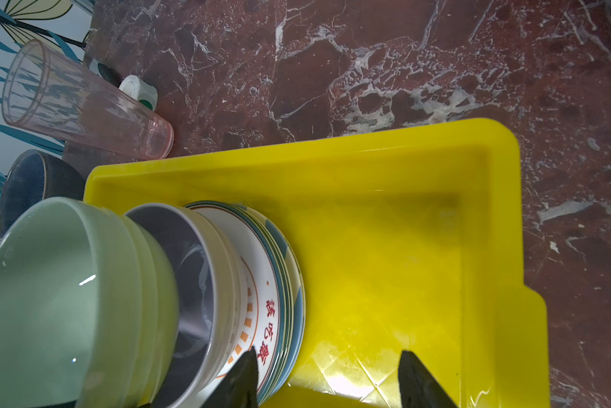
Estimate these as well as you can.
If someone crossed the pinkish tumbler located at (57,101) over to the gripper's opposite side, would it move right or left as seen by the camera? Right.
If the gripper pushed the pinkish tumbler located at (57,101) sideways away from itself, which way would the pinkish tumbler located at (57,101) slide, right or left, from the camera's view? Left.
